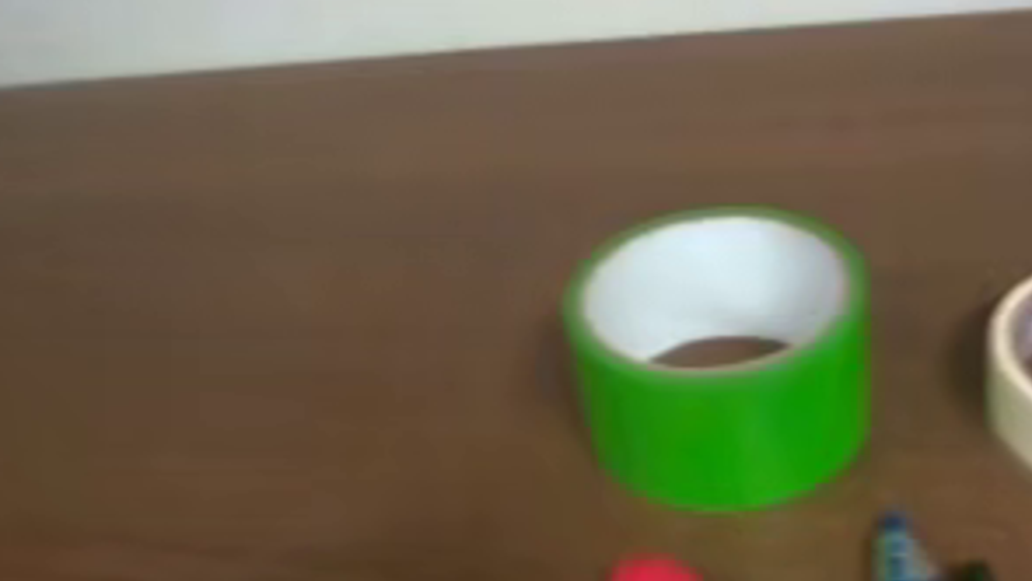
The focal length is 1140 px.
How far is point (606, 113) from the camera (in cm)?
56.7
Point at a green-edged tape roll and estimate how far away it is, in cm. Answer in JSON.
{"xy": [725, 435], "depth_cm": 32.0}
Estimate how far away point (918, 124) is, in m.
0.501
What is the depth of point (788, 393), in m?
0.315
